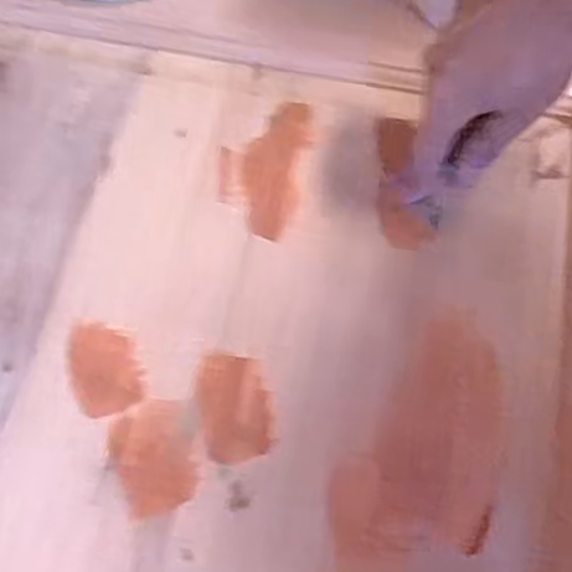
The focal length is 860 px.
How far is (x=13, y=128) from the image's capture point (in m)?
0.575

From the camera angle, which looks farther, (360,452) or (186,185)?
(186,185)

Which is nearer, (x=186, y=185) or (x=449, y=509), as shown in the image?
(x=449, y=509)

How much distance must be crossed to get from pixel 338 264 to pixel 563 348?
140mm

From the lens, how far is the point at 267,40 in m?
0.606

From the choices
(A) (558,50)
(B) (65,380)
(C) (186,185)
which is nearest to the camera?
(A) (558,50)

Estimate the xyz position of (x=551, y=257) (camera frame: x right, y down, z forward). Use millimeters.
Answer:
(163, -18, 517)

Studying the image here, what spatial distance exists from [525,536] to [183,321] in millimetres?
222

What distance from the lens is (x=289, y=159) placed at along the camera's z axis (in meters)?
0.559

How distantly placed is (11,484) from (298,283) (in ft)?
0.624

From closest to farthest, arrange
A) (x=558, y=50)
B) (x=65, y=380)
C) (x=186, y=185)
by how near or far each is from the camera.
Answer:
1. (x=558, y=50)
2. (x=65, y=380)
3. (x=186, y=185)

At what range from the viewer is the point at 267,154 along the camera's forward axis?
56.3cm

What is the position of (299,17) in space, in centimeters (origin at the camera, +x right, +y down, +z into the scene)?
(1.0, -19.2, 61.0)

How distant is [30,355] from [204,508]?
5.26 inches

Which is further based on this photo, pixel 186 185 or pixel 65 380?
pixel 186 185

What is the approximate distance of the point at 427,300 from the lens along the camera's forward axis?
499 millimetres

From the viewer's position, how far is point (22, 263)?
20.67 inches

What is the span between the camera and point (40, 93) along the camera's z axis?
584 millimetres

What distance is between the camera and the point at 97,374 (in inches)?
19.11

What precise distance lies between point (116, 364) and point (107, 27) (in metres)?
0.263

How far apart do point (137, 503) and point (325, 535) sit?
0.323 feet

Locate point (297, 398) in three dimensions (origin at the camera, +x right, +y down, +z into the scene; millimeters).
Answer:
(7, 62, 474)

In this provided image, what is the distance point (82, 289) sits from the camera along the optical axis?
0.514 metres
